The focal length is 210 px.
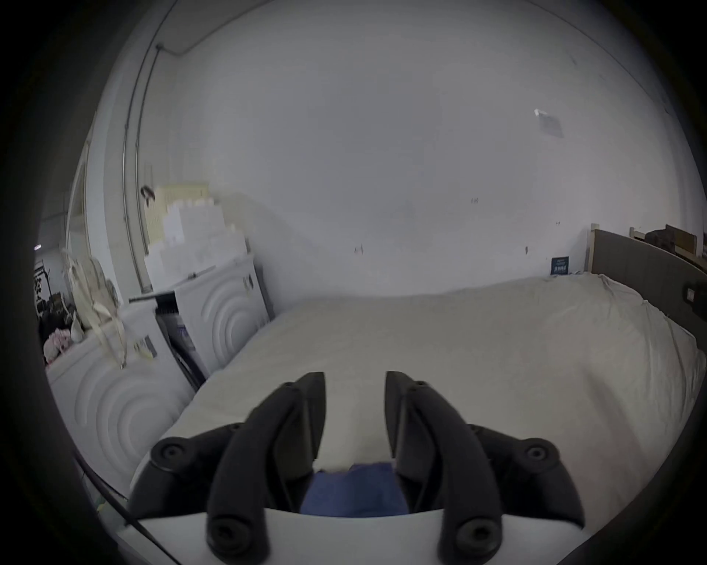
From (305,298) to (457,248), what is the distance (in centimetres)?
92.7

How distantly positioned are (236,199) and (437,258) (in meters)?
1.26

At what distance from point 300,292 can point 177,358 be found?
79.2cm

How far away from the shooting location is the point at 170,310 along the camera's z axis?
599 millimetres

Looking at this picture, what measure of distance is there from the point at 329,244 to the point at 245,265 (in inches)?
18.77

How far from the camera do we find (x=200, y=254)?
77.6 cm

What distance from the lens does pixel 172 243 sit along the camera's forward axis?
2.060ft

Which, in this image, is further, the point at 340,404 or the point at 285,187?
the point at 285,187

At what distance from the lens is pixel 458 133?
80.6 cm

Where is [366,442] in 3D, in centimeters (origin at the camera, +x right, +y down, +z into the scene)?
(2.6, 33.8, 35.8)

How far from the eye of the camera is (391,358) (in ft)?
2.02

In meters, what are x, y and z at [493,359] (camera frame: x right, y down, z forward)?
(0.412, 0.225, 0.502)

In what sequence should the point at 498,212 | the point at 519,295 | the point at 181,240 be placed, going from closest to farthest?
the point at 181,240, the point at 519,295, the point at 498,212

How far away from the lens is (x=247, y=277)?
1.04m

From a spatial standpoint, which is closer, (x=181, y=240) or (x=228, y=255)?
(x=181, y=240)

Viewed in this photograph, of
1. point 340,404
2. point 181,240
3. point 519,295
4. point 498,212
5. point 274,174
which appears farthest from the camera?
point 274,174

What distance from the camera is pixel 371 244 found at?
3.568 feet

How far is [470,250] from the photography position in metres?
1.00

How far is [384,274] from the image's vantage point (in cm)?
112.4

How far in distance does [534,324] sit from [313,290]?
1128 millimetres

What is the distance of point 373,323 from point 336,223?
567 mm

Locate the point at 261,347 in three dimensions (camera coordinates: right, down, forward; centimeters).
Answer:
(-36.7, 25.7, 75.8)

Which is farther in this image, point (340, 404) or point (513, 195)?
point (513, 195)
